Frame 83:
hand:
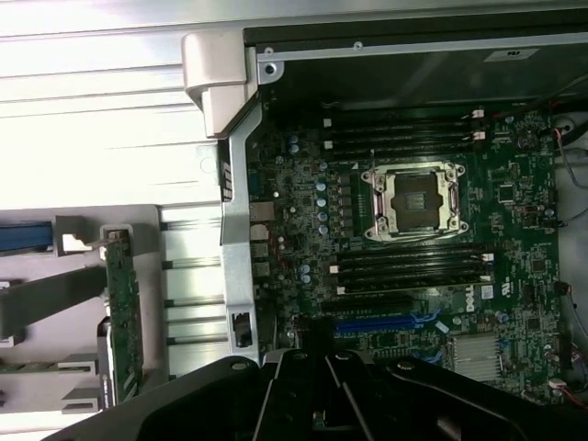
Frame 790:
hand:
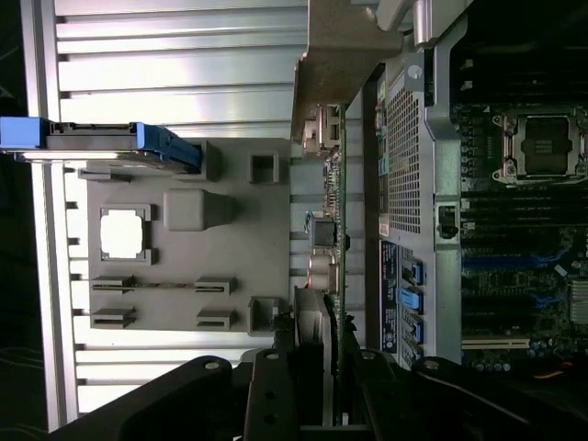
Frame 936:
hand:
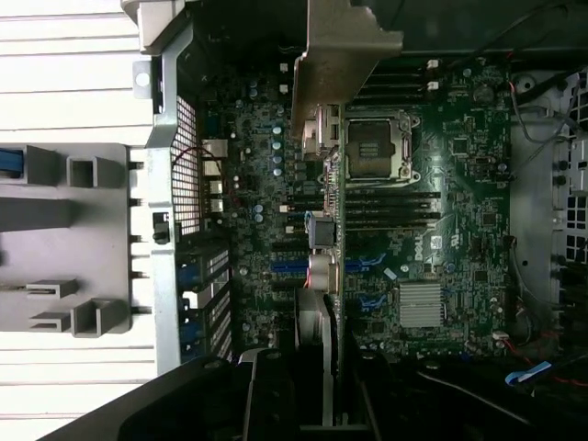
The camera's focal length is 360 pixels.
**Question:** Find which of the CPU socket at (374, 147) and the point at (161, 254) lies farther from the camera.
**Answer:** Of the CPU socket at (374, 147) and the point at (161, 254), the camera is farther from the CPU socket at (374, 147).

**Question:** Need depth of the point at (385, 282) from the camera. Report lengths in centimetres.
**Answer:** The camera's distance to the point at (385, 282) comes out to 37.0cm.

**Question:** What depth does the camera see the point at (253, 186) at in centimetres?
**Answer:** Measured from the camera, the point at (253, 186) is 36.7cm away.

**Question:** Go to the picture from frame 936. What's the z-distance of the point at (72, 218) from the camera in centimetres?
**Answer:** The depth of the point at (72, 218) is 38.9cm.

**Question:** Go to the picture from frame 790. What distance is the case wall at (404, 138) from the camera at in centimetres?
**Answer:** The distance from the camera to the case wall at (404, 138) is 27.5cm.

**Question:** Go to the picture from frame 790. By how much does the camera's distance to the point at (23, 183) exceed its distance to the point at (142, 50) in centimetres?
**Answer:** The depth of the point at (23, 183) exceeds that of the point at (142, 50) by 88.4cm.

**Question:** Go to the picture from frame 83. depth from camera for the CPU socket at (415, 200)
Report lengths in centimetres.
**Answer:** Seen from the camera, the CPU socket at (415, 200) lies at a depth of 35.0cm.

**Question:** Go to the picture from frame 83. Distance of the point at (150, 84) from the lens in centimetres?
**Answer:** The photo places the point at (150, 84) at a depth of 36.3cm.

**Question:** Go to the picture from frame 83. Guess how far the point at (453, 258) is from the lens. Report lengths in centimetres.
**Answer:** In camera coordinates, the point at (453, 258) has a depth of 35.2cm.

